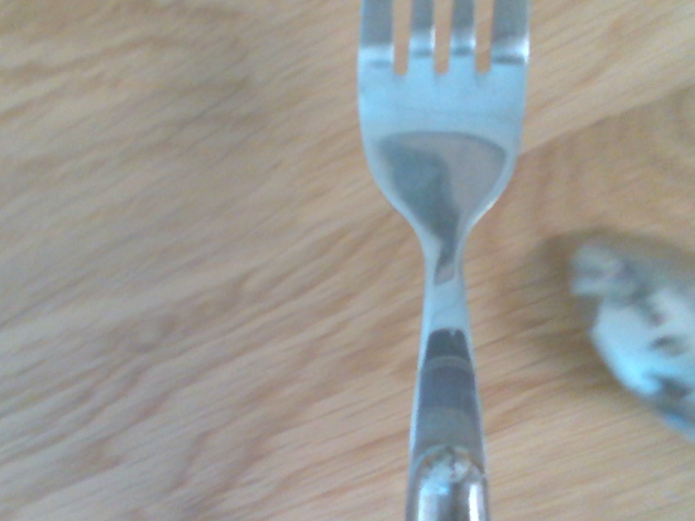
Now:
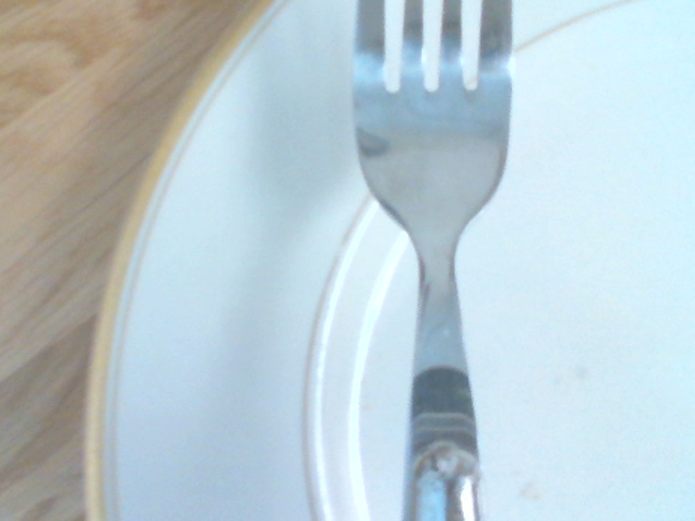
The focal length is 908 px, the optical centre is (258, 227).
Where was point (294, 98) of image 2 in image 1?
out of view
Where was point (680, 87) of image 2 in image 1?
out of view
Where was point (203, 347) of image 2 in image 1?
out of view
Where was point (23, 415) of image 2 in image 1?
out of view
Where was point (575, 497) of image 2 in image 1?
out of view
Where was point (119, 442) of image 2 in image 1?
out of view
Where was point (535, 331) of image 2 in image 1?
out of view
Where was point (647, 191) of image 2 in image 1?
out of view
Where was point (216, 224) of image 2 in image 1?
out of view
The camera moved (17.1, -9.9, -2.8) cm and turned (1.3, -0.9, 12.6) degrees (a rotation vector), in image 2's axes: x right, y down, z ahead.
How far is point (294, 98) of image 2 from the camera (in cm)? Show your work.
In image 1: out of view, so can't triangulate
Estimated depth ≈ 18.2 cm
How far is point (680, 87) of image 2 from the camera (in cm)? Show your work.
In image 1: out of view, so can't triangulate
Estimated depth ≈ 18.3 cm
